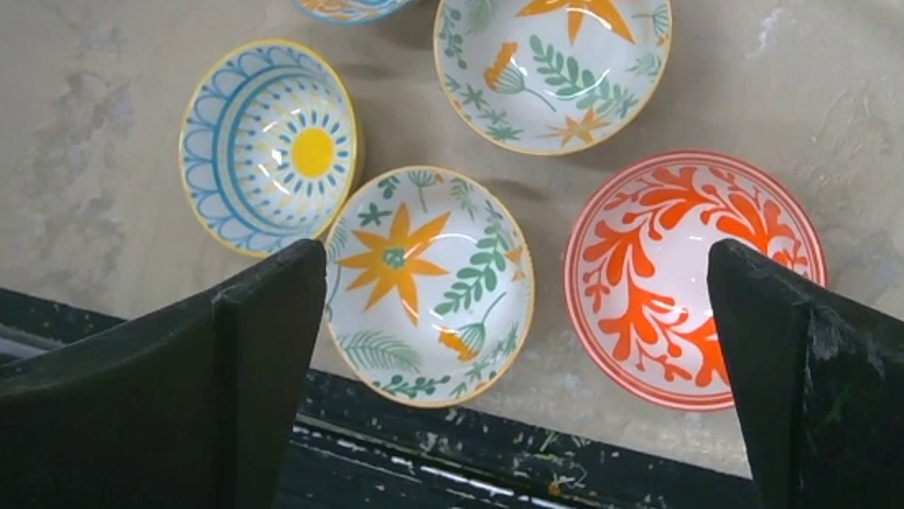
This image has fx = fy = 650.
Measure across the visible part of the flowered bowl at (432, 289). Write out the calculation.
True size ≈ 12.0 cm
Edge pixels: (429, 167), (429, 406)
Apparent size = 406 − 167 = 239 px
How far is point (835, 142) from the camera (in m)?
0.323
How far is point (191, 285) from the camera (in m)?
0.440
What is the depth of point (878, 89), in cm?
31.8
